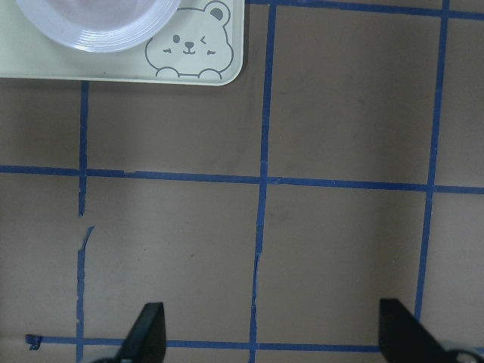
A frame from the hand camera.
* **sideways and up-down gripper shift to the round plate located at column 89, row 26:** Left: 21.4 cm, then up: 22.6 cm.
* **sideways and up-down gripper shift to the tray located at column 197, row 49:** Left: 7.4 cm, then up: 19.8 cm.
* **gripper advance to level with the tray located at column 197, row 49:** 33.2 cm.
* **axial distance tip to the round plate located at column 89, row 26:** 32.4 cm.
